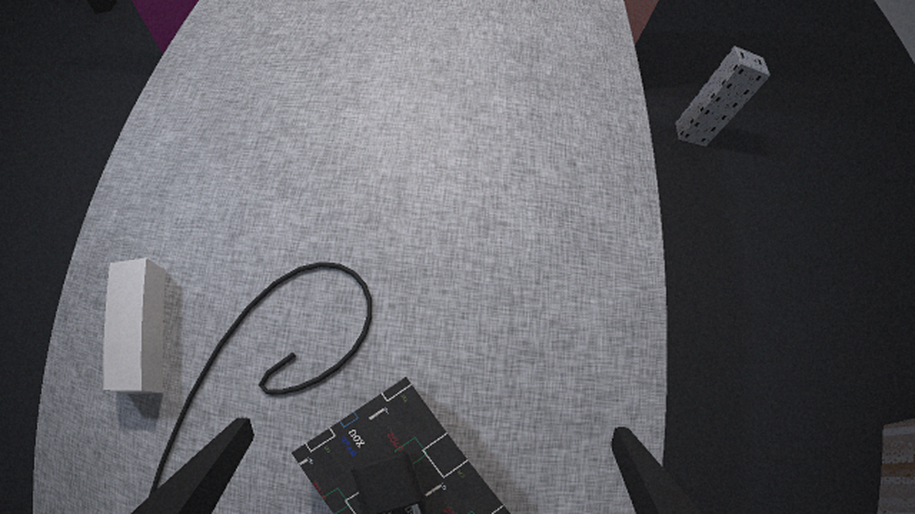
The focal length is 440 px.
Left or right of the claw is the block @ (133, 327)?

left

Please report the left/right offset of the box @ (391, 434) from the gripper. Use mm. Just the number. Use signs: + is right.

-32

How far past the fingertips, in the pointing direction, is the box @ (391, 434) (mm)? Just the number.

105

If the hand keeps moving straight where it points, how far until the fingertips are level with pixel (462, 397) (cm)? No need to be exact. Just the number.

17

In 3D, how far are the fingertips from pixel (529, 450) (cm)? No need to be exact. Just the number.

21

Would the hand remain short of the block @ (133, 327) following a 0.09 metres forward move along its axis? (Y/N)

Y

